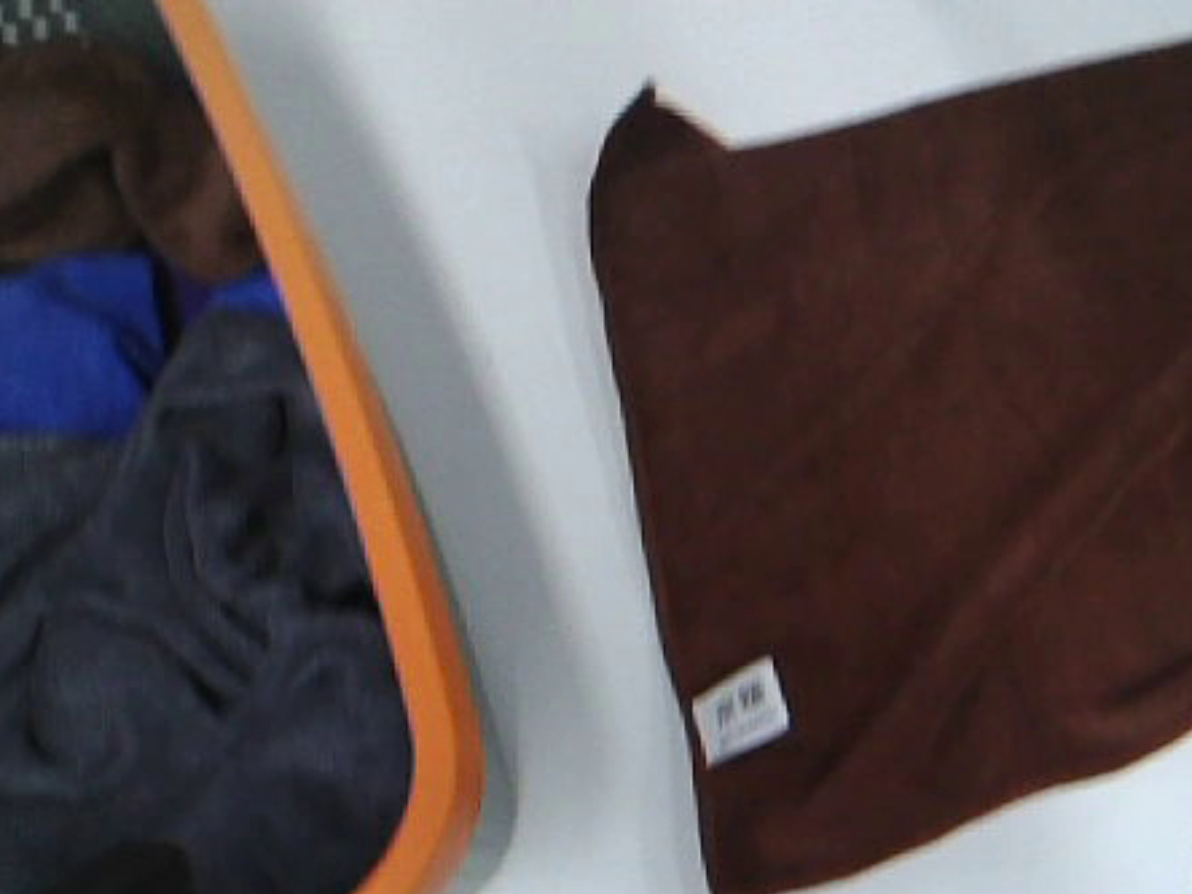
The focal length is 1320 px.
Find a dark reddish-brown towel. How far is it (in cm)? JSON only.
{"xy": [1061, 404], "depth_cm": 49.9}
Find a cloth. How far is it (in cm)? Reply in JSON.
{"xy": [46, 350], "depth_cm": 43.0}
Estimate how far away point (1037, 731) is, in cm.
45.8
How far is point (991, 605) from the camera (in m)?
0.464
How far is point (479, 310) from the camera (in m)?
0.515
